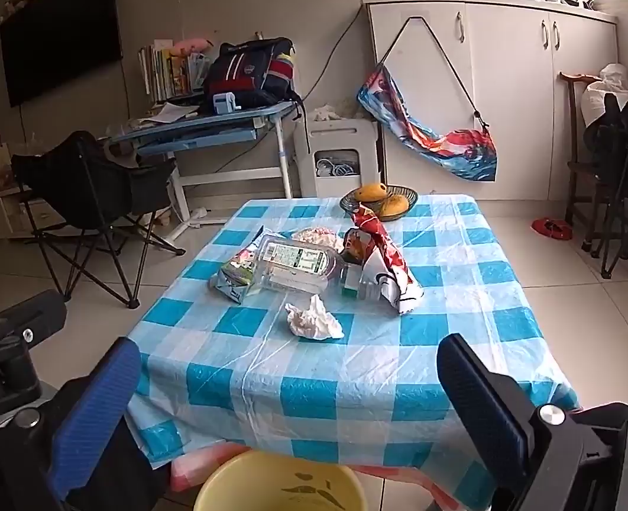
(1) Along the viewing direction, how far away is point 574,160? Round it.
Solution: 1.27 metres.
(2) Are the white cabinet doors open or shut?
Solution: Shut.
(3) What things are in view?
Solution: A table with food packaging, a crumpled tissue and a basket of fruit, plus a folding chair, a desk with a bag and books, cabinets and a basin.
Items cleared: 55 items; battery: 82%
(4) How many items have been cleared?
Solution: 55 items.
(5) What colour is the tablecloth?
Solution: The tablecloth is blue and white checked.
